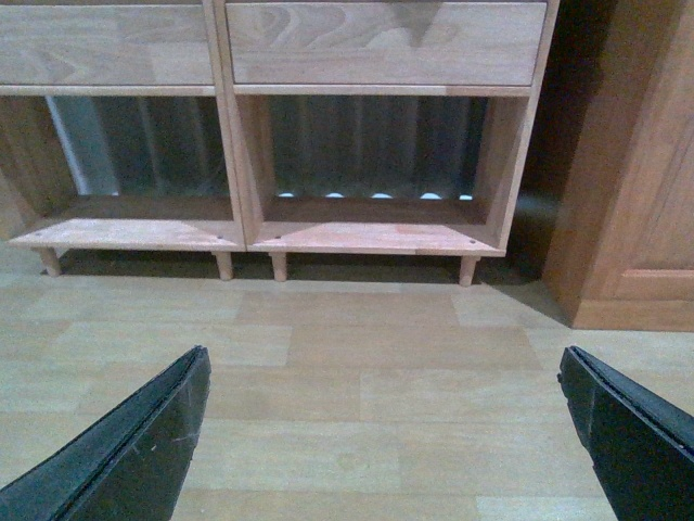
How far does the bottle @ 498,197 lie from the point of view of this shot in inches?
Bottle not visible.
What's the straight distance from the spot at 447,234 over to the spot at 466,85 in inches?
13.7 in.
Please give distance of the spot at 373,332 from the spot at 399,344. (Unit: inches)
2.4 in.
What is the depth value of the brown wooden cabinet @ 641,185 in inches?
30.5 in.
